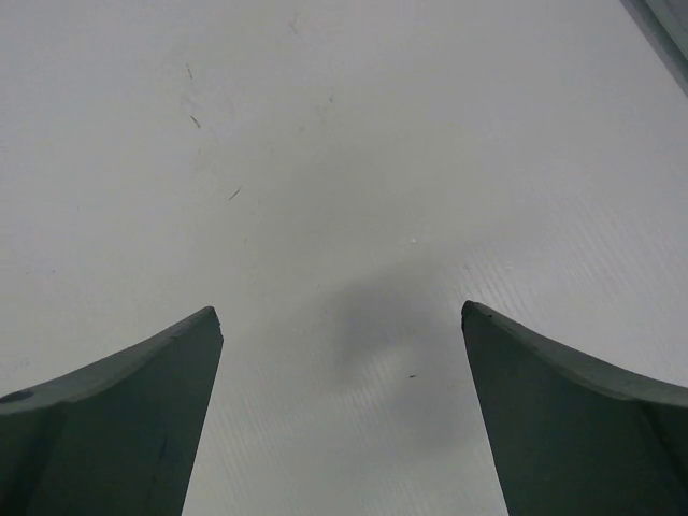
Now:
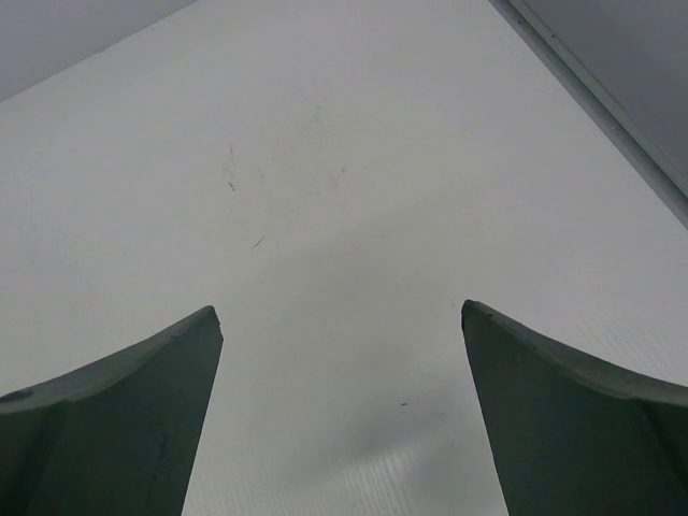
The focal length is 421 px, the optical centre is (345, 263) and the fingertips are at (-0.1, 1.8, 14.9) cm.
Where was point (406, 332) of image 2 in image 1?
[406, 304]
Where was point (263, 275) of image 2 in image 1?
[245, 234]
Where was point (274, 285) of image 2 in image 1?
[259, 245]
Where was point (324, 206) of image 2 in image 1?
[310, 148]
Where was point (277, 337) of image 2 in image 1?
[268, 304]
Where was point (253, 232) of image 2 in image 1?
[227, 181]
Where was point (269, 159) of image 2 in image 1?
[239, 86]
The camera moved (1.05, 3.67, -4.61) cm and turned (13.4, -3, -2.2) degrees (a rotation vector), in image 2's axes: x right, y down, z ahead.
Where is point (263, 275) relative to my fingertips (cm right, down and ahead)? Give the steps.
In image 1: (245, 234)
Lens distortion: small
With the camera's turn undone = (245, 234) rotated by (-13.4, 3, 2.2) degrees = (266, 329)
Shift in y = 329 − 275 = 54 px
Pixels from centre = 329 − 263 = 66 px
Depth = (focal length × move down − pixels from centre × move ahead) ÷ shift = (421 × 3.67 − 66 × (-4.61)) ÷ 54 = (1545.07 − (-304.26)) ÷ 54 = 1849.33 ÷ 54 = 34.2 cm
Right of the camera = (x − centre x) × depth ÷ focal length = (263 − 345) × 34.2 ÷ 421 = -6.7 cm
Down from the camera = (y − centre y) × depth ÷ focal length = (275 − 263) × 34.2 ÷ 421 = 1.0 cm
From the fingertips = (right, down, depth) − fingertips = (-6.7, 1.0, 34.2) − (-0.1, 1.8, 14.9) = (-6.6, -0.8, 19.3) cm
Between the fingers? no
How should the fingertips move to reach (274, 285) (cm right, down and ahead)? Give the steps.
In image 1: (259, 245)
Lens distortion: small
With the camera's turn undone = (259, 245) rotated by (-13.4, 3, 2.2) degrees = (279, 341)
Shift in y = 341 − 285 = 56 px
Pixels from centre = 341 − 263 = 78 px
Depth = (focal length × move down − pixels from centre × move ahead) ÷ shift = (421 × 3.67 − 78 × (-4.61)) ÷ 56 = (1545.07 − (-359.58)) ÷ 56 = 1904.65 ÷ 56 = 34.0 cm
Right of the camera = (x − centre x) × depth ÷ focal length = (274 − 345) × 34.0 ÷ 421 = -5.7 cm
Down from the camera = (y − centre y) × depth ÷ focal length = (285 − 263) × 34.0 ÷ 421 = 1.8 cm
From the fingertips = (right, down, depth) − fingertips = (-5.7, 1.8, 34.0) − (-0.1, 1.8, 14.9) = (-5.6, 0.0, 19.1) cm
Between the fingers? no
